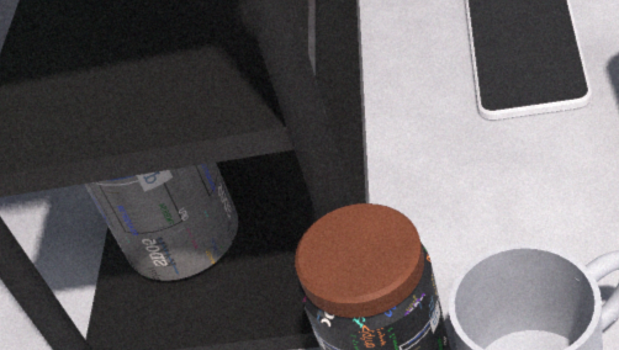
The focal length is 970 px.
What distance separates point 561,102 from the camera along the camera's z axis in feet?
2.18

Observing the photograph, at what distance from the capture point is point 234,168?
68.2 centimetres

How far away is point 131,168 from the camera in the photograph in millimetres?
471

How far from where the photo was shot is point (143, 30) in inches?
20.97

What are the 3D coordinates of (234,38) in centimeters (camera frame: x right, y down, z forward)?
(-3.9, -7.1, 50.7)

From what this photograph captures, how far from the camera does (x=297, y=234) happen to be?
2.052 feet

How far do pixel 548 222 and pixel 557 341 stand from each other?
0.09 metres

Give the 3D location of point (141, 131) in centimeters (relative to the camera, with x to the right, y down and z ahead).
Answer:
(-8.3, -2.2, 47.3)

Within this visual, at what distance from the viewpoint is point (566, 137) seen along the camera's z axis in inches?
25.64

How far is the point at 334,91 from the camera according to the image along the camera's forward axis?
714 mm

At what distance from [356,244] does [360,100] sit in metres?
0.26

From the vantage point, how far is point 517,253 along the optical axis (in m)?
0.50

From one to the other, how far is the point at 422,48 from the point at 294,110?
0.34 meters

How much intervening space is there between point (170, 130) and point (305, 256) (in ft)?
0.30
